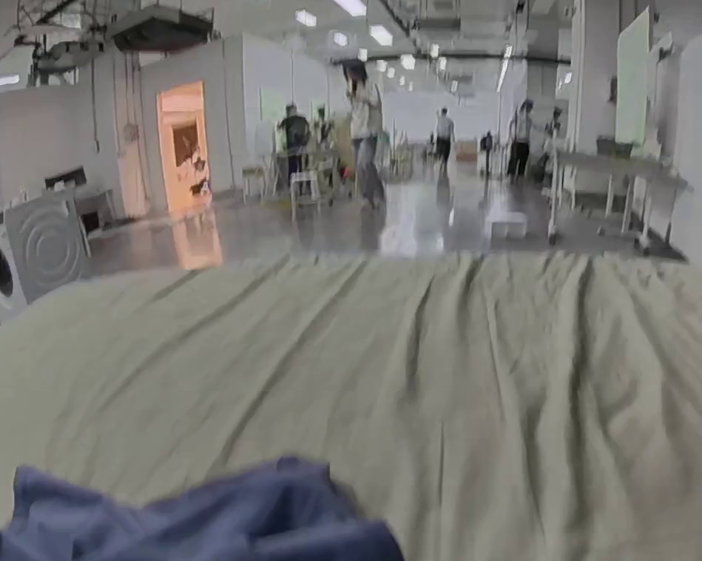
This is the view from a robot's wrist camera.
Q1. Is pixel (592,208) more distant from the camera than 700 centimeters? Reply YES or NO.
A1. NO.

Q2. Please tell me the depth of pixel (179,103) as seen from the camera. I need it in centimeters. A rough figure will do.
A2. ~696 centimeters.

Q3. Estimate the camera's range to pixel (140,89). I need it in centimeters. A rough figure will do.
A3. ~692 centimeters.

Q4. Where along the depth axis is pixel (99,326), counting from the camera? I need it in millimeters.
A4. ~773 millimeters.

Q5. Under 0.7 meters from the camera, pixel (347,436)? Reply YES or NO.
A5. YES.

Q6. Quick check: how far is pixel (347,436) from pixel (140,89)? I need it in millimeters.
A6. ~8545 millimeters.

